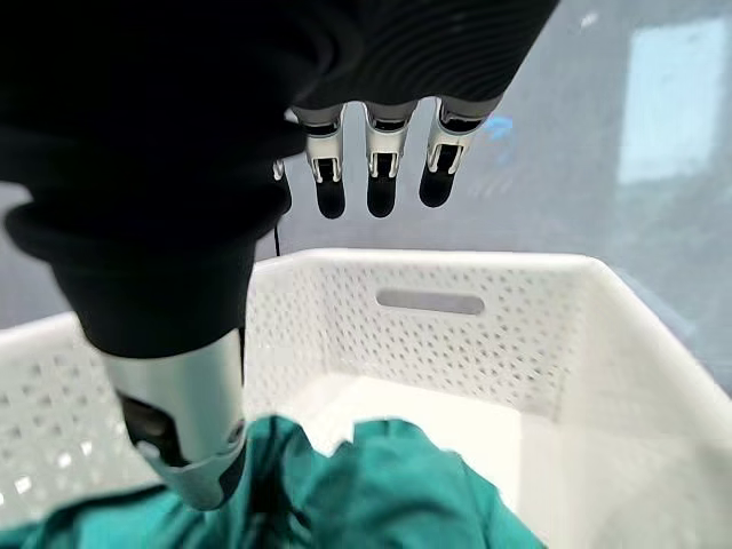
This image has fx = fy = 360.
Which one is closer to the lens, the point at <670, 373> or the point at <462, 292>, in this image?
The point at <670, 373>.
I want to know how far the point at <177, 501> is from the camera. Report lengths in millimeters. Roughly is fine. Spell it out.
One hundred twenty-two millimetres.
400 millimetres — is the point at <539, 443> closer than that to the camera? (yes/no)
Yes.
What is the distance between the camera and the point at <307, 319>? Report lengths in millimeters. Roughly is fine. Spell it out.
Three hundred twenty-five millimetres.
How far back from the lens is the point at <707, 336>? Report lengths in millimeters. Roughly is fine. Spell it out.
Three hundred forty-one millimetres.
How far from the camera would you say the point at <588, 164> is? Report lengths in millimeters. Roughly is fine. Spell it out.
Three hundred fifty-four millimetres.
